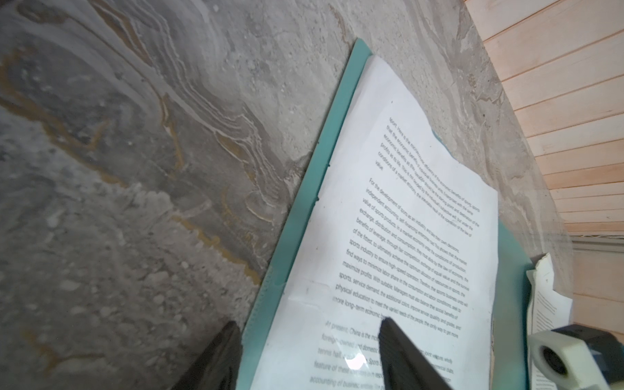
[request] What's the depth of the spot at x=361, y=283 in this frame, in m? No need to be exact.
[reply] 0.14 m.
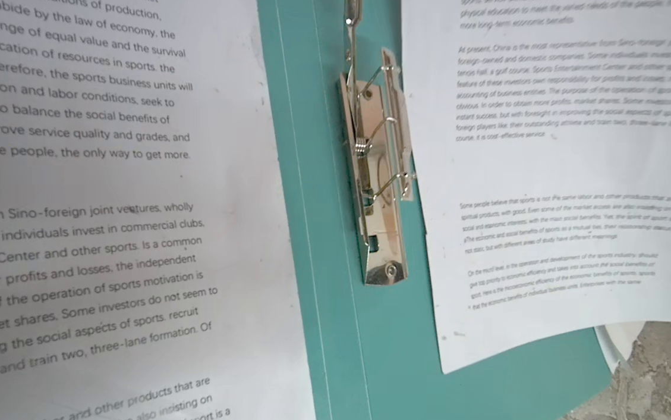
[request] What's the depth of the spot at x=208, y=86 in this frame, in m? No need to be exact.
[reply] 0.17 m.
